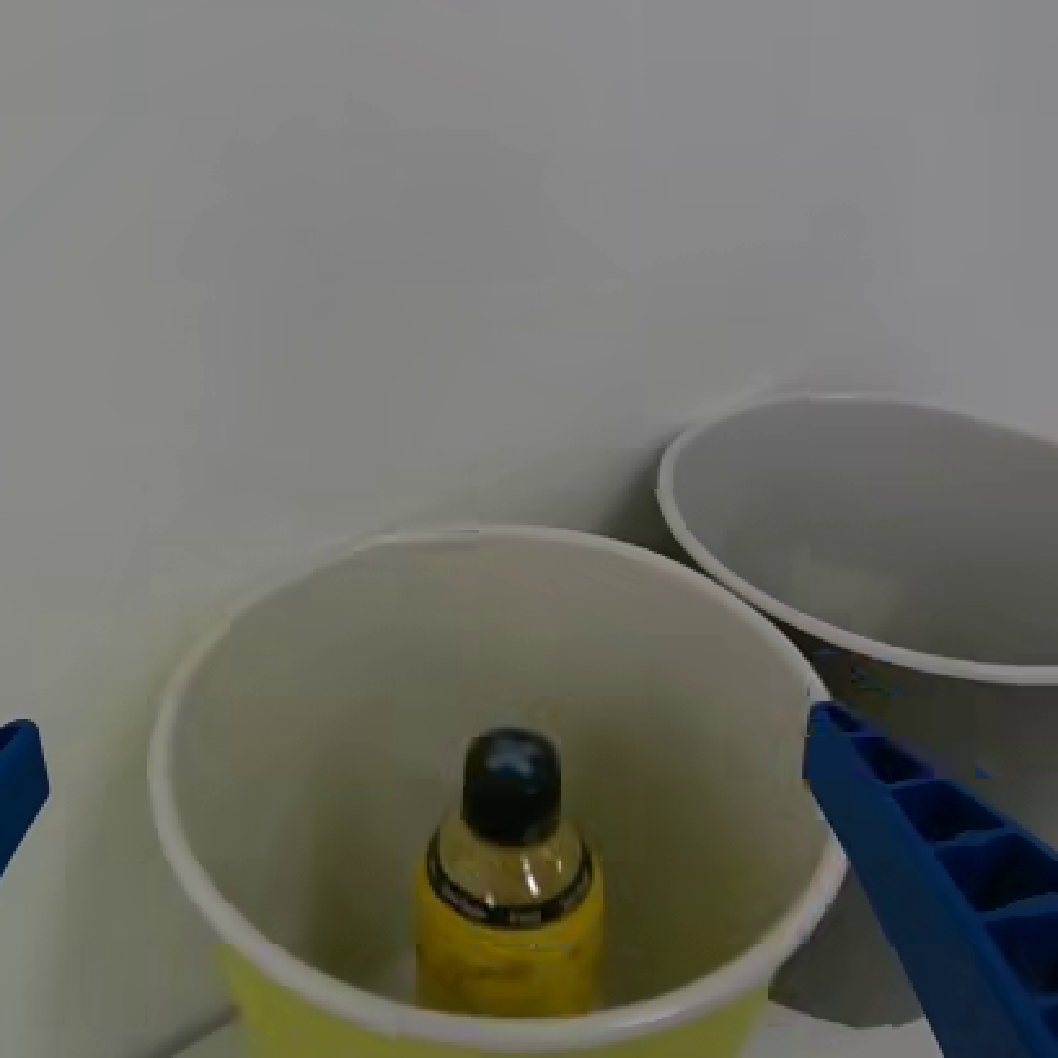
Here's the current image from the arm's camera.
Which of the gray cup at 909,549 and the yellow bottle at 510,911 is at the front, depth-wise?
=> The yellow bottle.
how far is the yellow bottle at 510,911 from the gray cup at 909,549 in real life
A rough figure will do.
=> 11 inches.
